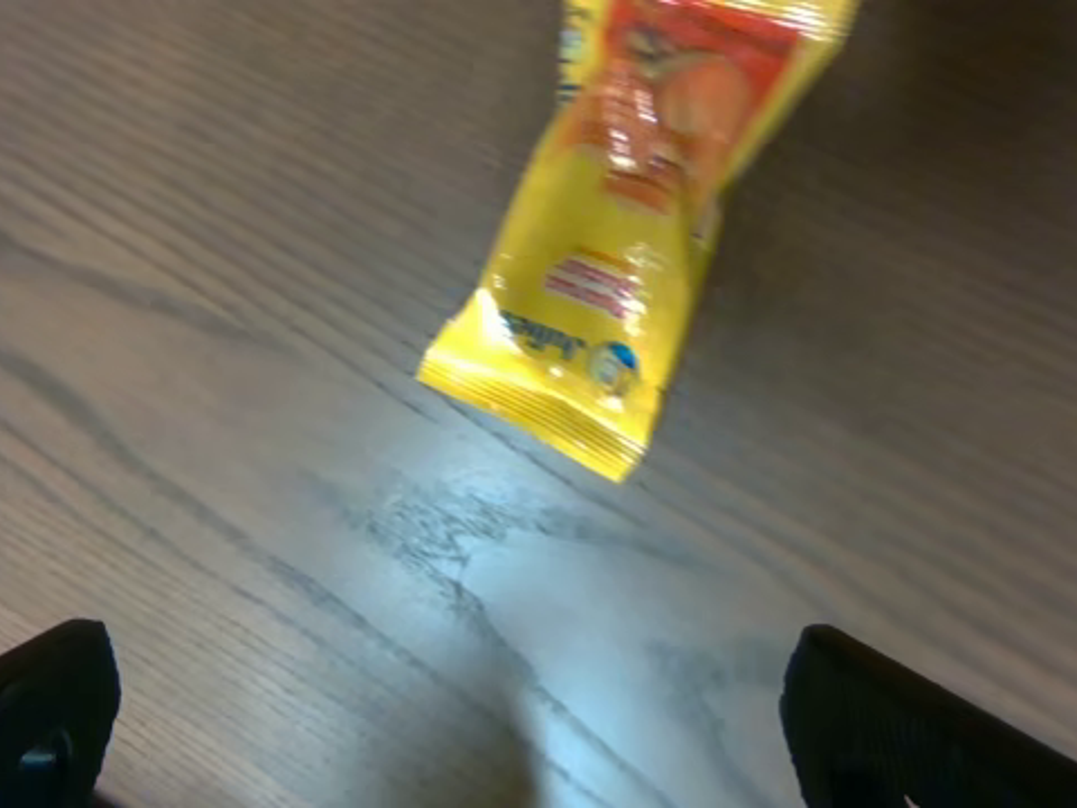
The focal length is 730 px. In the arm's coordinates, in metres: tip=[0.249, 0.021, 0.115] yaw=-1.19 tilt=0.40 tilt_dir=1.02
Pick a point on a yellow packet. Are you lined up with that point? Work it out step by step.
Yellow packet: at (689, 70)
Spot straight below the gripper: (546, 463)
Gap right in the image ≈ 0.034 m
Gap up in the image ≈ 0.101 m
Image right, in the arm's axes = (cos(yaw), sin(yaw)) = (cos(-1.19), sin(-1.19)) = (0.372, -0.928)
Image up, in the arm's axes = (-sin(yaw), cos(yaw)) = (0.928, 0.372)
Move = gap right × image right + gap up × image up = 0.034 × (0.372, -0.928) + 0.101 × (0.928, 0.372) = (0.106, 0.006) m
Target = tip + move = (0.249, 0.021) + (0.106, 0.006) = (0.355, 0.027) m
Distance to move = √(0.106² + 0.006²) = 0.106 m
Lined up (within 0.02 m)? 0.106 ≥ 0.02, so no
